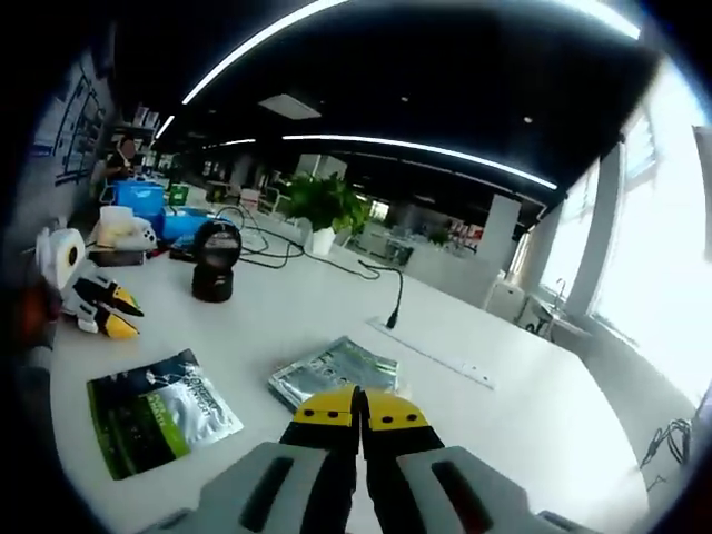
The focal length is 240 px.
At what distance from the camera does the white power strip located at column 435, row 356 appear?
1) 42 cm
2) 92 cm
1)
Find the difference in distance from the camera, the spot at pixel column 451, row 293 versus the silver pouch located at column 334, row 373.
1) 76 cm
2) 164 cm
1)
What's the range from the camera to the spot at pixel column 481, row 203?
1) 1054 cm
2) 697 cm
3) 461 cm
3)
Please estimate how far the white power strip located at column 435, row 356 lies from the silver pouch located at column 334, row 373.
1) 50 cm
2) 23 cm
2)
please estimate depth for the spot at pixel column 465, row 327
1) 64 cm
2) 90 cm
1)
Is the spot at pixel column 522, row 200 farther from the camera than the spot at pixel column 255, row 365, or is it the other way around?
1) the spot at pixel column 522, row 200
2) the spot at pixel column 255, row 365
1)
